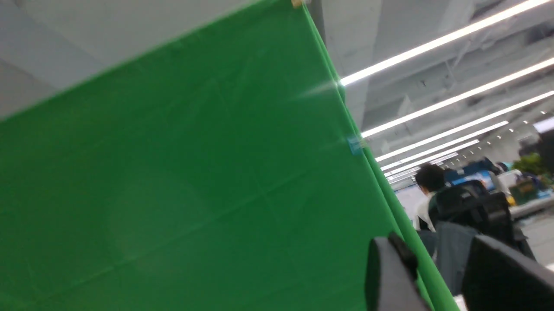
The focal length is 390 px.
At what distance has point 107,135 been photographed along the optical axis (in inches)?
29.44

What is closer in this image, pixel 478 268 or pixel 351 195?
pixel 478 268

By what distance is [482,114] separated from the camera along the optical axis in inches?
201.32

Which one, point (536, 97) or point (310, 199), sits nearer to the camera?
point (310, 199)

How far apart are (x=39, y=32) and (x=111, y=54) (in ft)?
1.455

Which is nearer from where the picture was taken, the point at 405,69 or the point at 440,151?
the point at 405,69

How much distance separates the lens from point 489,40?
436.3cm

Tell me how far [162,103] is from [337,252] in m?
0.424

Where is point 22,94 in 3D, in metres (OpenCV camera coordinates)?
(-1.796, -0.466, 2.697)

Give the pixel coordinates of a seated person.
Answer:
[428, 190]

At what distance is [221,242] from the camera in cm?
72.2

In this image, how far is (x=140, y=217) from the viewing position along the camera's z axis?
74.3cm

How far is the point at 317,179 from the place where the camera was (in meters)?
0.701

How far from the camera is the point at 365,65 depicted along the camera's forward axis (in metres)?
4.066

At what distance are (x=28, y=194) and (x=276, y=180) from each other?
488mm

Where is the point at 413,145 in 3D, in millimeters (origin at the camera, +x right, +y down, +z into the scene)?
(1739, -230, 5341)

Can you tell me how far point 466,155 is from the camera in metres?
5.359

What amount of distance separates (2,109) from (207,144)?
2701 mm
